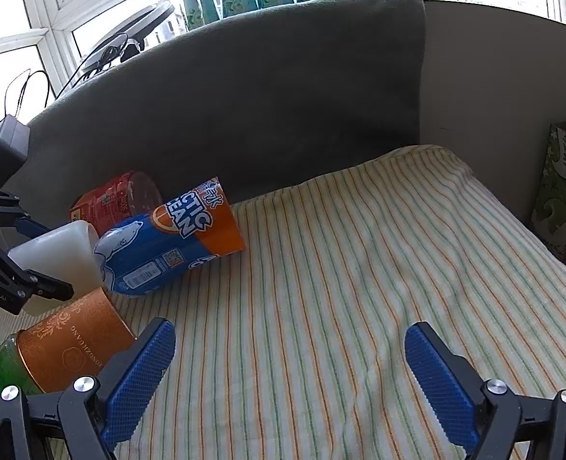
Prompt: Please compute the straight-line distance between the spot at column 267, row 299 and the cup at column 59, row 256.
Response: The Euclidean distance from the spot at column 267, row 299 to the cup at column 59, row 256 measures 18.4 centimeters.

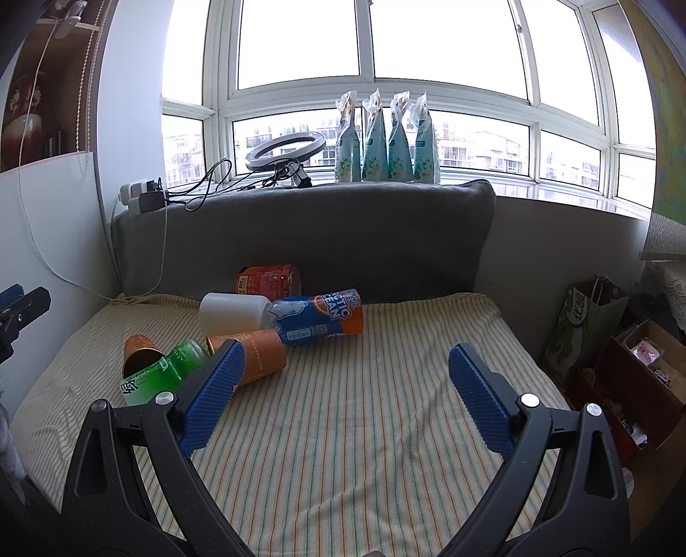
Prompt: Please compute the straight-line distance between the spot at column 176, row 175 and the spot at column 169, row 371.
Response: The Euclidean distance from the spot at column 176, row 175 to the spot at column 169, row 371 measures 95.4 centimeters.

